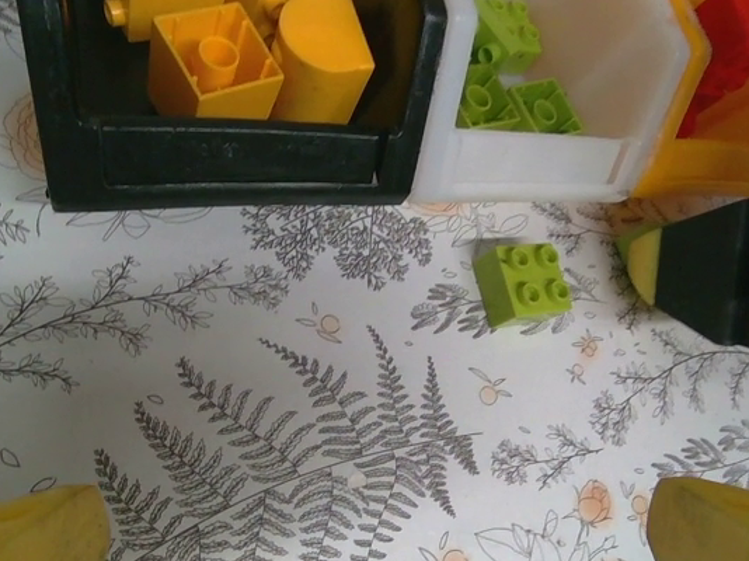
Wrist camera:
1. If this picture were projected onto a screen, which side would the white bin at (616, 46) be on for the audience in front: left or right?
right
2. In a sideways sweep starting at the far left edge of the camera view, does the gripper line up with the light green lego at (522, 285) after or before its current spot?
after
